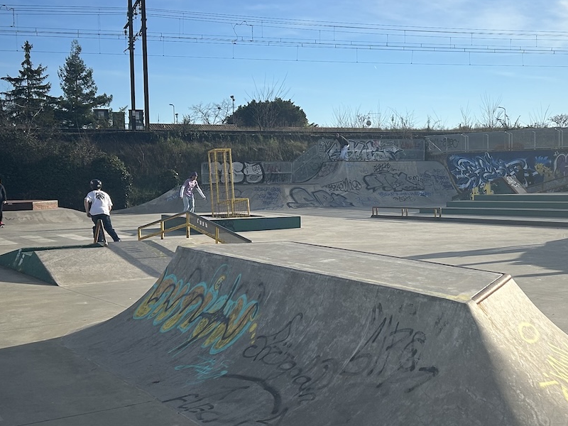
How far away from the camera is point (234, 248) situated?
834 cm

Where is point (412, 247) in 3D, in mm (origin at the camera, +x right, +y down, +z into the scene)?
(2874, 771, 15806)

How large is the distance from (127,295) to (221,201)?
17.2 metres

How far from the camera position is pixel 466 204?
2591 cm

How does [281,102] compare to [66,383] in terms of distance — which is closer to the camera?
[66,383]

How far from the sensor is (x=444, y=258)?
13.6 meters

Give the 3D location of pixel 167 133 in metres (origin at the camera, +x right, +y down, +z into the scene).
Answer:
(-6.49, -4.50, 42.03)

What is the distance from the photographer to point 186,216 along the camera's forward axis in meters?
18.8

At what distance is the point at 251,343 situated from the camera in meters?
6.15

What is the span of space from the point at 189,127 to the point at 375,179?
13.0 meters

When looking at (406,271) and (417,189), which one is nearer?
(406,271)

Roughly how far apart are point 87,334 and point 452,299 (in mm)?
5064

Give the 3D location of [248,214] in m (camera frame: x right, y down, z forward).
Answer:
(-1.12, 0.06, 23.98)

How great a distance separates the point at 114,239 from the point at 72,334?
27.2 ft

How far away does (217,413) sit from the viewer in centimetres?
529

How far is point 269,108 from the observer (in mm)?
60139

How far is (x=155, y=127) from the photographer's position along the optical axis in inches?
1675

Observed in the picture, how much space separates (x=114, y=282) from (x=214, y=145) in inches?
1219

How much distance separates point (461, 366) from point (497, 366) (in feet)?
0.72

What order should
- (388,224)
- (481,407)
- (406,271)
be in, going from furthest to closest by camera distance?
(388,224) > (406,271) > (481,407)

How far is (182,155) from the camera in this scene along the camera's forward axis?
4095cm

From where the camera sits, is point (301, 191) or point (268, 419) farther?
point (301, 191)

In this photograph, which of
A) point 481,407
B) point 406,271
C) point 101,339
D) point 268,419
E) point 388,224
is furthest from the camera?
point 388,224
